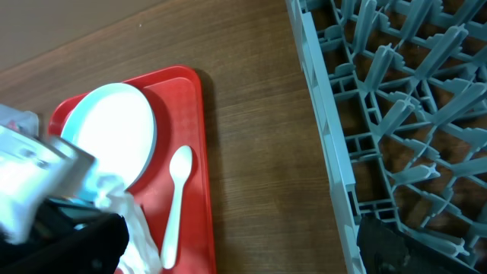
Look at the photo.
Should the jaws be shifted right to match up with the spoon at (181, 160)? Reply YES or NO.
NO
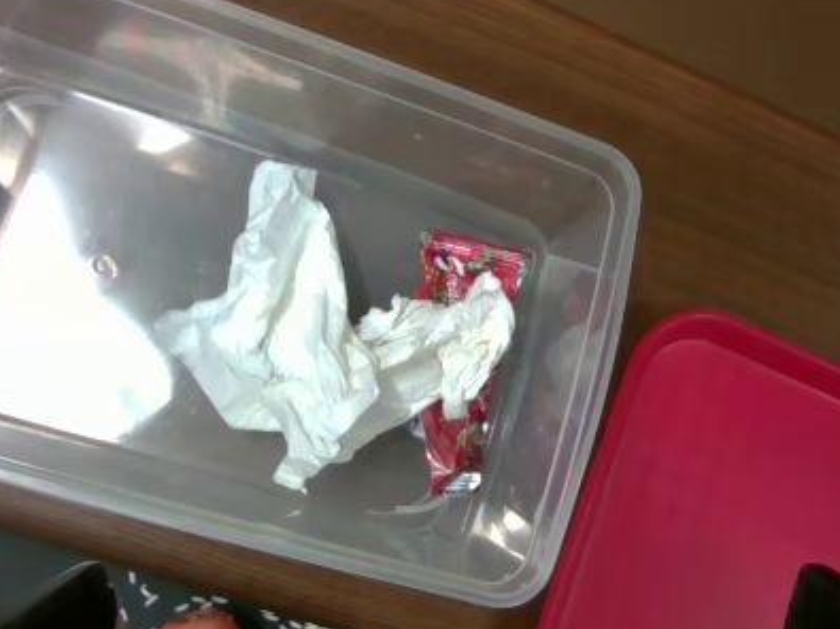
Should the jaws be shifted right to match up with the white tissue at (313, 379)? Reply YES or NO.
NO
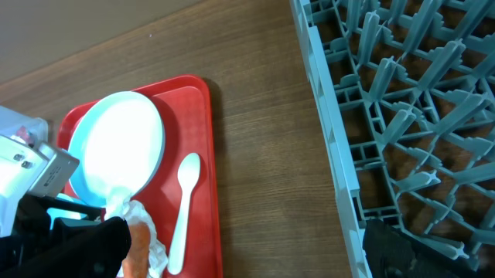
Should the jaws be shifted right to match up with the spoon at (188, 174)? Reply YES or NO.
NO
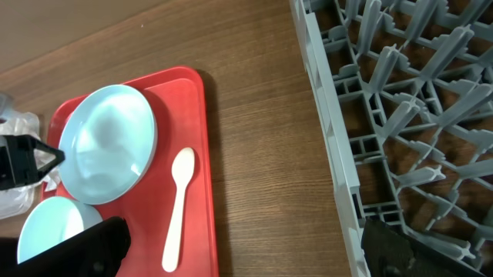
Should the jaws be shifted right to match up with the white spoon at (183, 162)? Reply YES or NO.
NO
